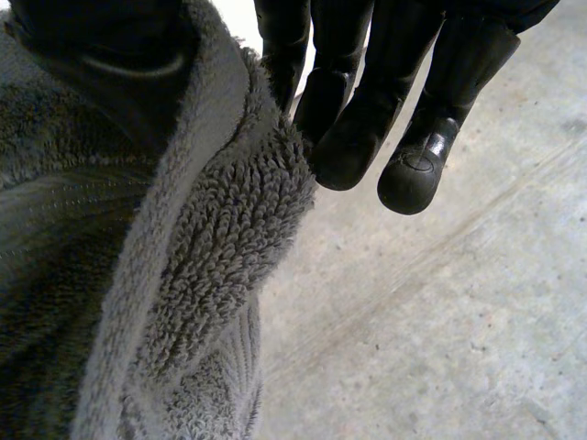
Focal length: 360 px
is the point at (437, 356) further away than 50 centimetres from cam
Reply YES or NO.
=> YES
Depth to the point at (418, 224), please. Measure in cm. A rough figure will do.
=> 77 centimetres
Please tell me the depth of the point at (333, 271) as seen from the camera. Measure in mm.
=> 774 millimetres
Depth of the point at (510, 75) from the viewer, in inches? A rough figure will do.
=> 34 inches
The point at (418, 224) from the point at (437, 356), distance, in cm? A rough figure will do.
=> 27 centimetres
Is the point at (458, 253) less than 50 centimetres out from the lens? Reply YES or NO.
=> NO
